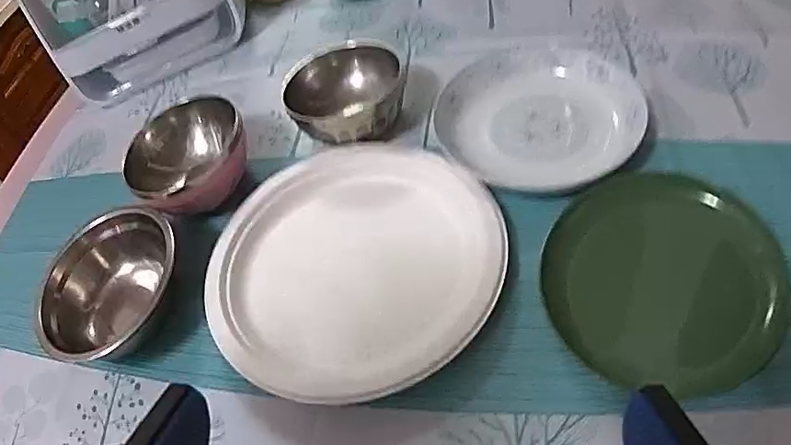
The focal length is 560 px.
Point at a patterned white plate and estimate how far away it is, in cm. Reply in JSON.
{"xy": [542, 124], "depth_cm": 46.3}
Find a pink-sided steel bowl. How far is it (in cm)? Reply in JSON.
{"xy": [186, 153], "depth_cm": 49.5}
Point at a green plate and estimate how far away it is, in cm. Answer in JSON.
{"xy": [667, 281], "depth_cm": 35.4}
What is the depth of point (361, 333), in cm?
38.7
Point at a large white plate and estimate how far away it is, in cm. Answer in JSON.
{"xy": [358, 272], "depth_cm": 41.9}
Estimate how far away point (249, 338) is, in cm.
39.6
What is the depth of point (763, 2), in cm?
52.4
